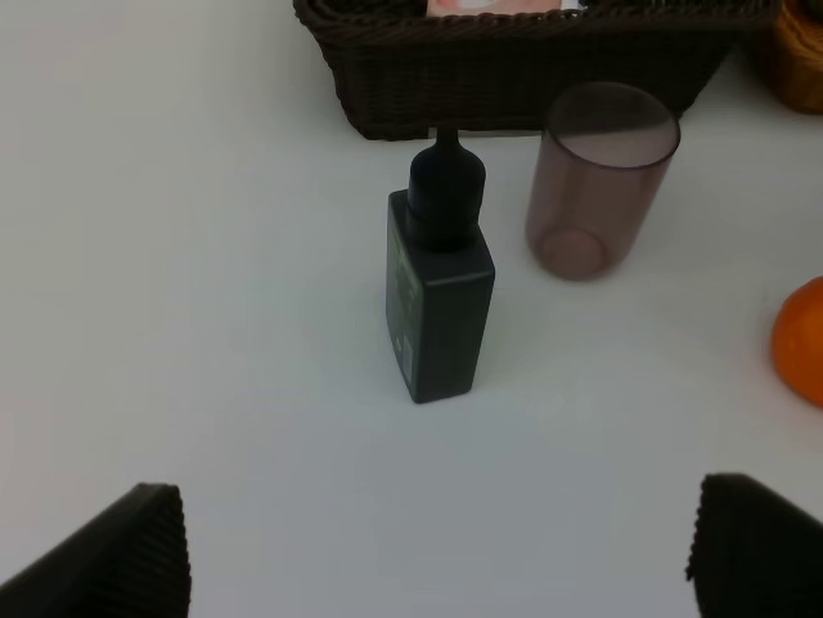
**Question:** where's the mauve cup relative to the fingertips? xyz in inches, axes x right, y down, z forward
**Answer:** (3.9, -4.9, 11.4)

